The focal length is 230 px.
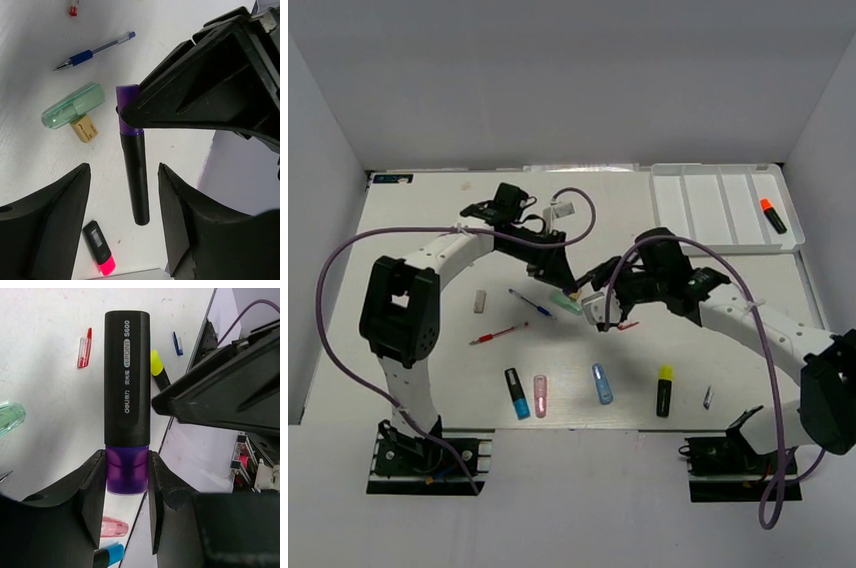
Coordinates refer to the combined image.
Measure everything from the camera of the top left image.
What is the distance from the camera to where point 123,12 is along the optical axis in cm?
30.9

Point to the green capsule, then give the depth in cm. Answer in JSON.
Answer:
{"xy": [73, 106], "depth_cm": 26.6}

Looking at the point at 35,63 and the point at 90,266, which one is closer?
the point at 35,63

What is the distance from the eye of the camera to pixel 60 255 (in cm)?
8.8

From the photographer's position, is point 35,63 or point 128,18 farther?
point 128,18

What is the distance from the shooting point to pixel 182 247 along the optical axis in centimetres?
7.5

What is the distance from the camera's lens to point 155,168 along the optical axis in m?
0.43

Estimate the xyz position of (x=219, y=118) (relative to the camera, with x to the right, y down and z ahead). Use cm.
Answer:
(5.1, -1.4, 14.7)

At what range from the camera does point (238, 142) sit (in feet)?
1.95

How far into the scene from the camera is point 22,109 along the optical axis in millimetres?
234

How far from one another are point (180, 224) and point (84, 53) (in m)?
0.25

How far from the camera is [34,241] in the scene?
0.06 metres

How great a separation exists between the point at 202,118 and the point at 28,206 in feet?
0.36

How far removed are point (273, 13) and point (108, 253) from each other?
36.1 cm

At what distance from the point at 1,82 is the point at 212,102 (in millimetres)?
194

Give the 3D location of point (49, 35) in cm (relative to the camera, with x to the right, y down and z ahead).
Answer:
(-9.6, -11.2, 24.1)

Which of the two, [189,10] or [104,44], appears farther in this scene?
[189,10]

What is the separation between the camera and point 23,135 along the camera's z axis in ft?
0.78
